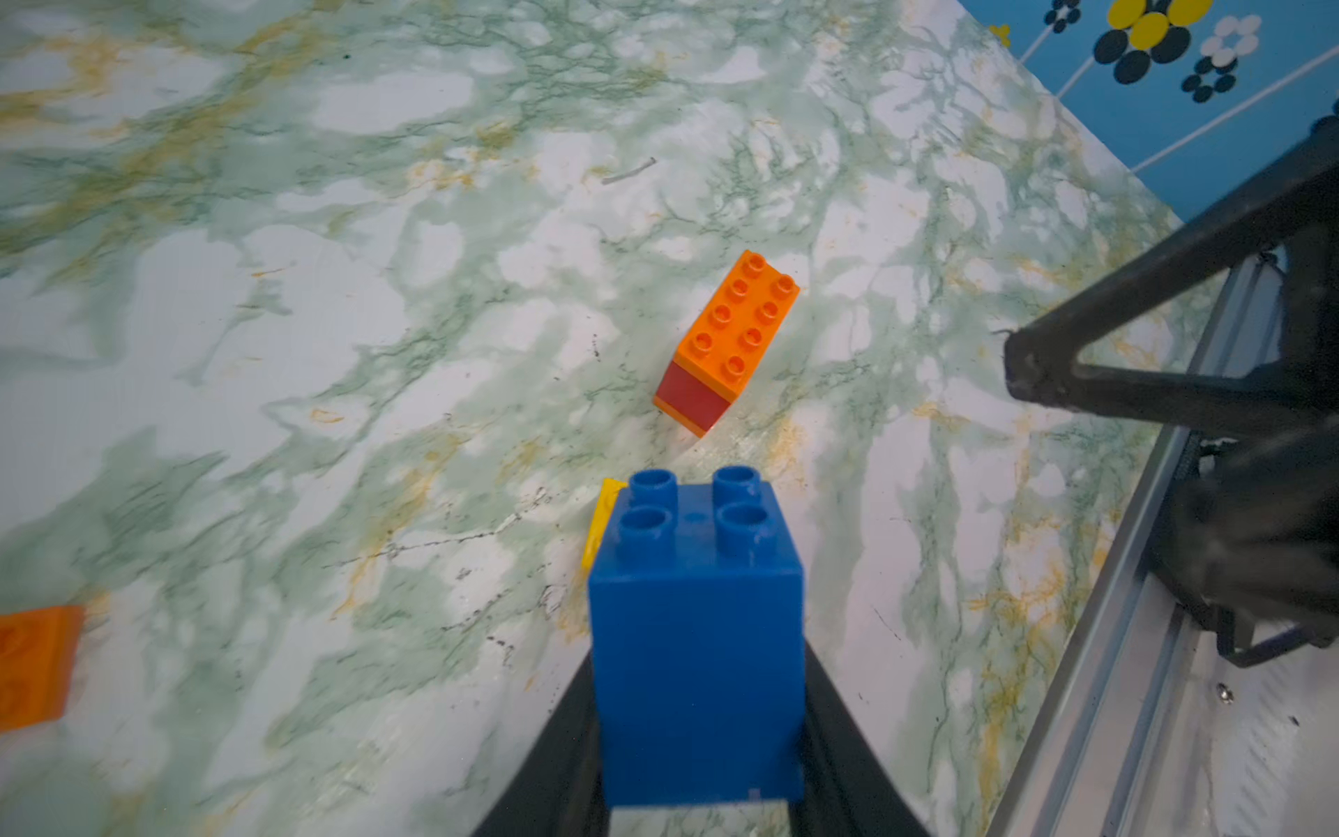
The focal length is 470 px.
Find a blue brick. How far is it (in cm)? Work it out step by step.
Pixel: (694, 573)
Edges: (593, 640), (802, 631)
Size in pixels = sqrt((802 - 593)^2 + (640 - 631)^2) = 209 px
Physical size: about 3.2 cm
Depth = focal length * physical size / size in pixels = 470 * 3.2 / 209 = 7.2 cm
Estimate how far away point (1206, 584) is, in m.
0.269
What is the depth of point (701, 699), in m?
0.073
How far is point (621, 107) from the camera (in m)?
0.307
